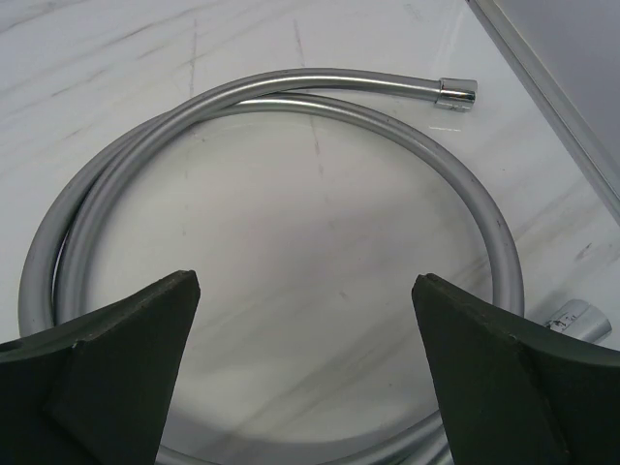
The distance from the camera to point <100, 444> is 8.1 centimeters.
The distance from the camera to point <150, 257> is 22.8 centimeters.
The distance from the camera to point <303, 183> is 25.2 centimeters.
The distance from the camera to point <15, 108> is 29.3 centimeters.
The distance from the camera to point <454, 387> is 11.0 centimeters.
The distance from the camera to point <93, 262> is 22.6 centimeters.
